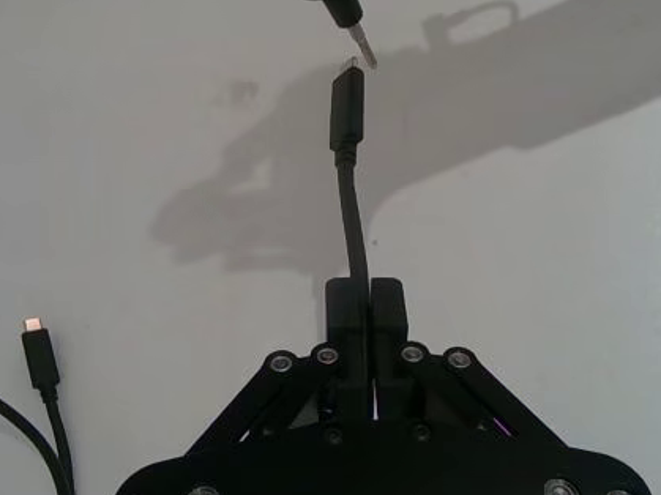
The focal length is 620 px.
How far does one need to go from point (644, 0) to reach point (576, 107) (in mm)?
75

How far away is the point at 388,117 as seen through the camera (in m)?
0.339

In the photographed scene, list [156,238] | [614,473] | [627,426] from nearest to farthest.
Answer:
1. [614,473]
2. [627,426]
3. [156,238]

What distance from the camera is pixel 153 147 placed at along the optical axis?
1.258ft

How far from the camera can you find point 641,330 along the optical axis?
0.262 m

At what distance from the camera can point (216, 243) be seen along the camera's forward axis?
0.345 meters

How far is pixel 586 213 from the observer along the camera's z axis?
28.7cm

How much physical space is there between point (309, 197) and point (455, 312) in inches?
4.06

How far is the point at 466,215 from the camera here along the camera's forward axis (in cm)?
30.4

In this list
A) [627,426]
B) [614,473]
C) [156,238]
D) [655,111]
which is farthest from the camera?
[156,238]

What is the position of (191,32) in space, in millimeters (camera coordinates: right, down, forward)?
(-94, -146, 414)

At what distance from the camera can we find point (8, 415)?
338 mm

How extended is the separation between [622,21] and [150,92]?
0.938 feet

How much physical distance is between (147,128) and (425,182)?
18.5 cm

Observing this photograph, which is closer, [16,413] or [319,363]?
[319,363]

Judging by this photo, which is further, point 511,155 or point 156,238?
point 156,238

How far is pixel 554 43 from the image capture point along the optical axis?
0.325 metres

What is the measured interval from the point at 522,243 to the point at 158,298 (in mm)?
193

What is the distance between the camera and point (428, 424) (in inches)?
4.74

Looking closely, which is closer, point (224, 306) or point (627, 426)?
point (627, 426)

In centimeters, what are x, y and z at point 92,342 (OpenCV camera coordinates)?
(-12.9, 5.1, 34.3)

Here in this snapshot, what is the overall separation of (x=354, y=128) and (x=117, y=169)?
0.243 metres

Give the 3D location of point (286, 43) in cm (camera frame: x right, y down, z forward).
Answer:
(-2.8, -13.0, 38.7)
